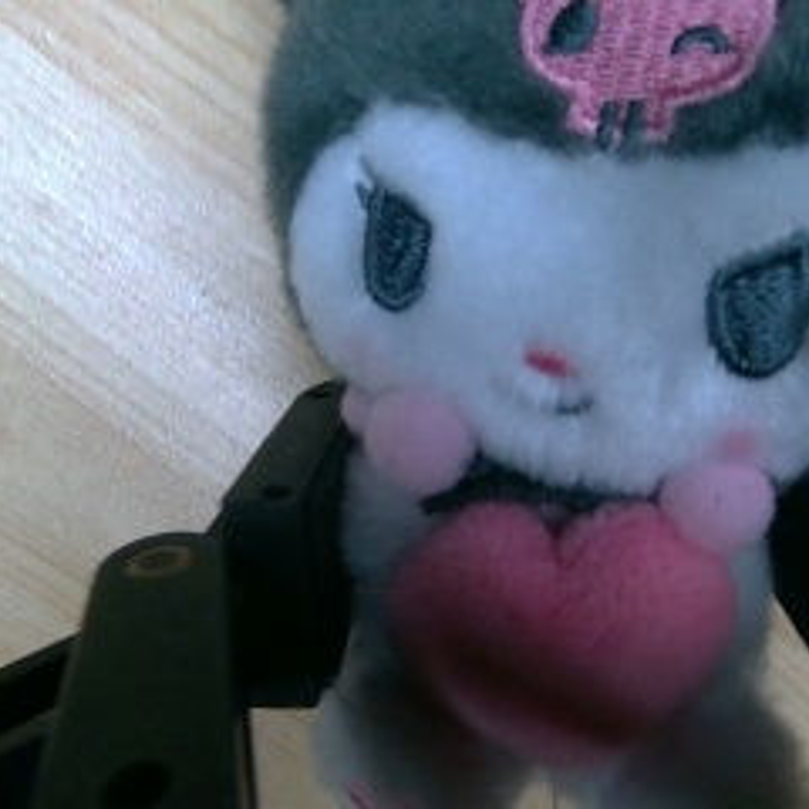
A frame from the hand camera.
the pink heart measured width - 2.8cm
